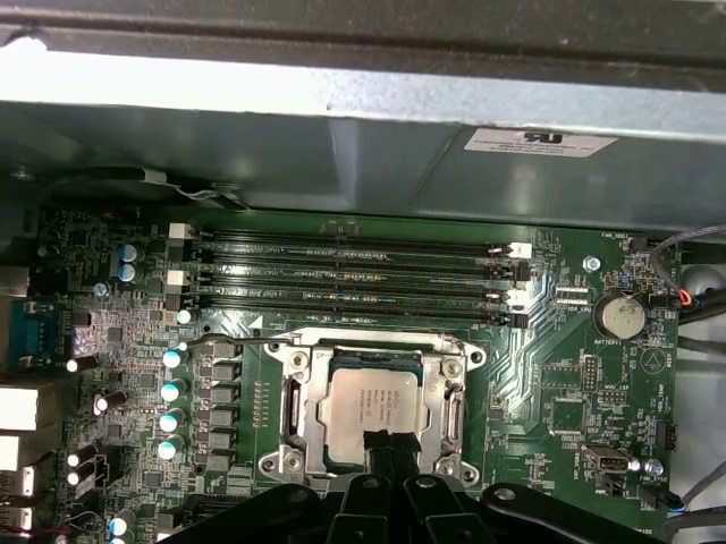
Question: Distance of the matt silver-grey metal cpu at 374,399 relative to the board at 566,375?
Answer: 91 millimeters

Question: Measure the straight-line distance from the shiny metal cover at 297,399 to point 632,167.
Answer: The distance is about 157 millimeters.

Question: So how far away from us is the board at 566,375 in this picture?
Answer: About 210 millimeters from the camera.

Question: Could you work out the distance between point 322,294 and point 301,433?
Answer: It's about 63 millimeters.

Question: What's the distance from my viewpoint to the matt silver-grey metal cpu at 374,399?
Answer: Its depth is about 200 millimeters.

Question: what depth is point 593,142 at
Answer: About 96 millimeters.

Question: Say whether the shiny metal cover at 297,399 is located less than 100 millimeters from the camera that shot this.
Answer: No.

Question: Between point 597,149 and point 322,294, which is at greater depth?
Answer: Farther: point 322,294

